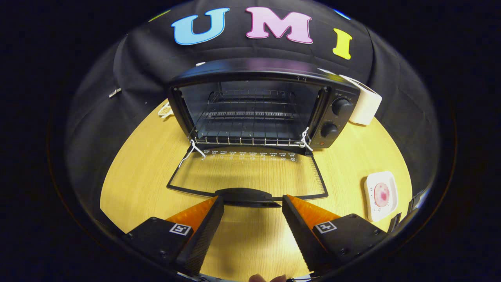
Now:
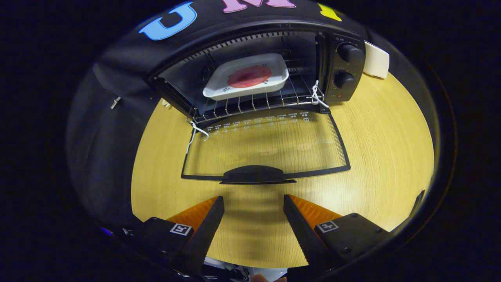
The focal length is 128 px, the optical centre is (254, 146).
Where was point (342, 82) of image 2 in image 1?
[327, 132]
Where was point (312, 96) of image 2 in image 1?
[301, 140]
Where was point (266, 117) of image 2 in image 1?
[260, 153]
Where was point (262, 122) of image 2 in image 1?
[256, 156]
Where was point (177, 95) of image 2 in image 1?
[185, 112]
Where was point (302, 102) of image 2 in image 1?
[292, 144]
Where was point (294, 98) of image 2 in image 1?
[286, 141]
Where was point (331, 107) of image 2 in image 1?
[313, 151]
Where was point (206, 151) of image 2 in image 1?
[197, 170]
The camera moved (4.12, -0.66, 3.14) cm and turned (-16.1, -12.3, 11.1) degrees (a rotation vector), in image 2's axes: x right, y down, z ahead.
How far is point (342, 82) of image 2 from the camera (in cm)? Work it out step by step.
In image 1: (327, 132)
Lens distortion: too large to triangulate
Estimated depth ~ 13.4 cm
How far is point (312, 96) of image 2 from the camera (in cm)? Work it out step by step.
In image 1: (301, 140)
Lens distortion: too large to triangulate
Estimated depth ~ 16.0 cm
